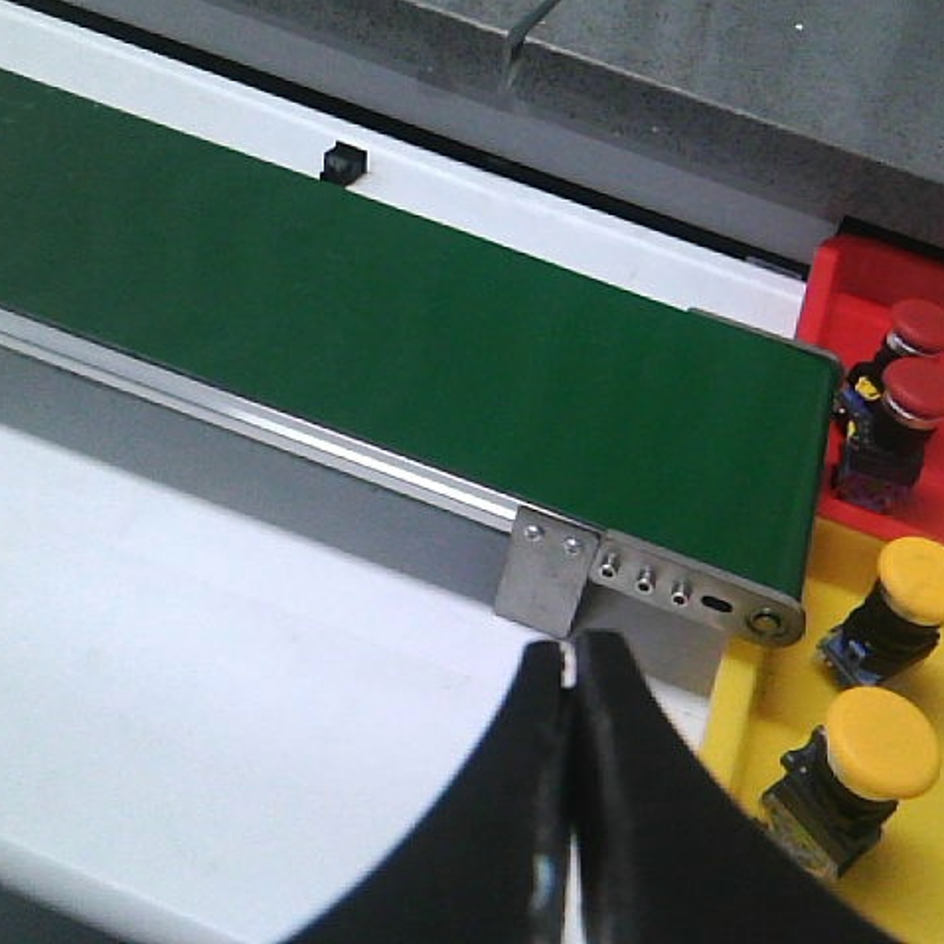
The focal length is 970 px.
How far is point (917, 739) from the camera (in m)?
0.313
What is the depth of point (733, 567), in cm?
35.9
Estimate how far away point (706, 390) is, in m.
0.427
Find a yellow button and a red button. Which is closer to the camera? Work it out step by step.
Yellow button: at (881, 741), depth ≈ 31.0 cm
Red button: at (925, 326), depth ≈ 48.0 cm
Depths: 31.0 < 48.0
Closer to the camera: yellow button
